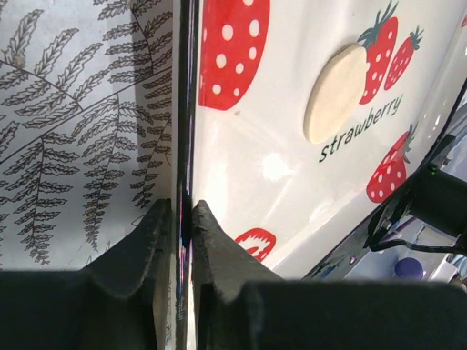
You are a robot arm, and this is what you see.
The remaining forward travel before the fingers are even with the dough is 71 millimetres.
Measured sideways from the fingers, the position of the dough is 79 millimetres right.
